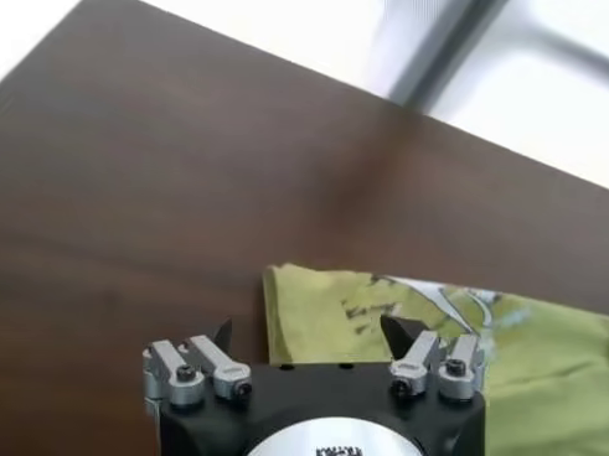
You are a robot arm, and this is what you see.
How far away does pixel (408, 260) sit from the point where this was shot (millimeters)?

403 millimeters

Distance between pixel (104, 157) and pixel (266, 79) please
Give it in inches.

9.8 inches

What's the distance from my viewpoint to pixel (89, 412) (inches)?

8.2 inches

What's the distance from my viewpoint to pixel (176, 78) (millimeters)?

435 millimeters

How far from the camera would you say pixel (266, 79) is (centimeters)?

50.7 centimeters

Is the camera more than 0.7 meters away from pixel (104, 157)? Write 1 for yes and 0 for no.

0

